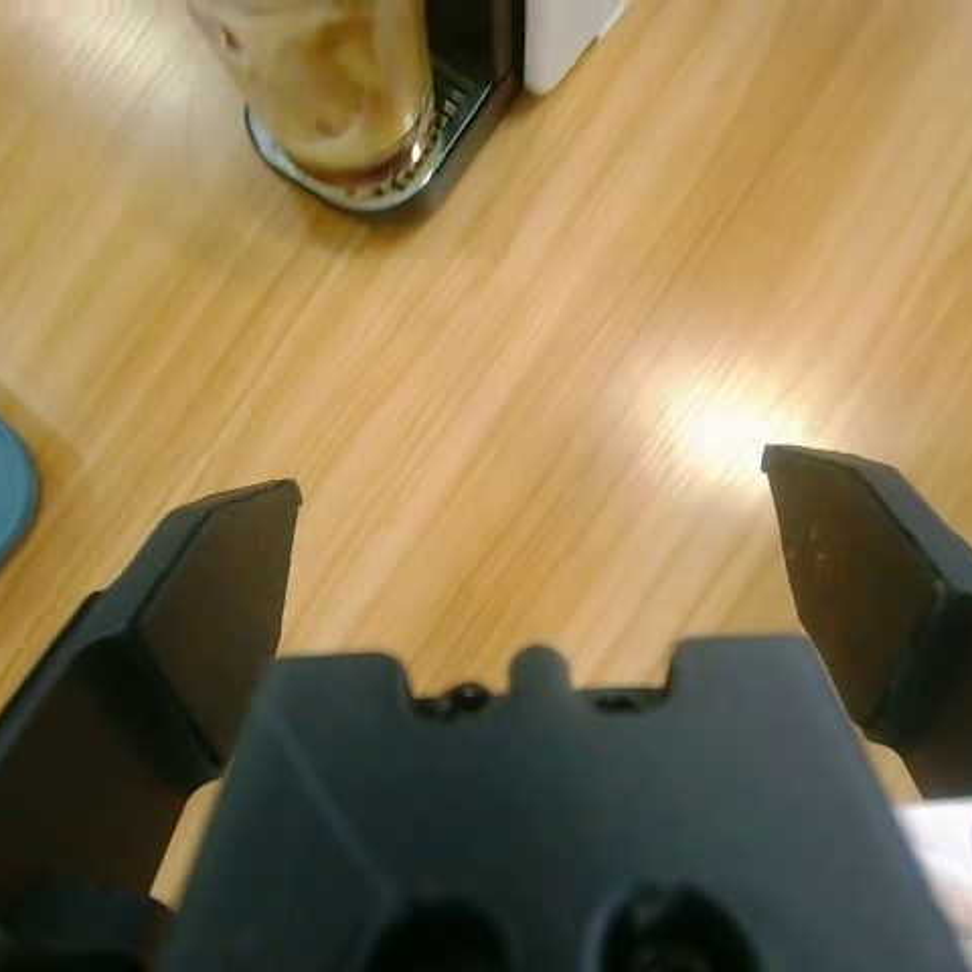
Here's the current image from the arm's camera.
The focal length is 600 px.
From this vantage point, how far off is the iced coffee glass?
0.186 m.
